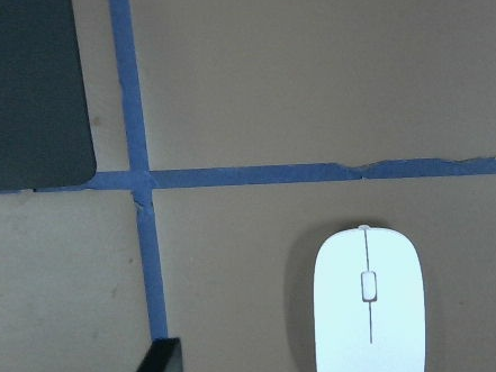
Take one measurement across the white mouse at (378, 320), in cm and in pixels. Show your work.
Actual size ≈ 5.7 cm
Opposite edges: (315, 320), (424, 320)
Apparent size = 424 - 315 = 109 px
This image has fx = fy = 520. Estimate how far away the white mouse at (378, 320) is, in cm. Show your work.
Distance from the camera = focal length × actual size / apparent size = 520 × 5.7 / 109 = 27.2 cm
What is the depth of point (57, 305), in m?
0.292
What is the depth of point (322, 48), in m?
0.258
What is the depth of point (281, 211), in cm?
27.9
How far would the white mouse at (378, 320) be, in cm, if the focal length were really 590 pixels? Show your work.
Distance from the camera = focal length × actual size / apparent size = 590 × 5.7 / 109 = 30.9 cm
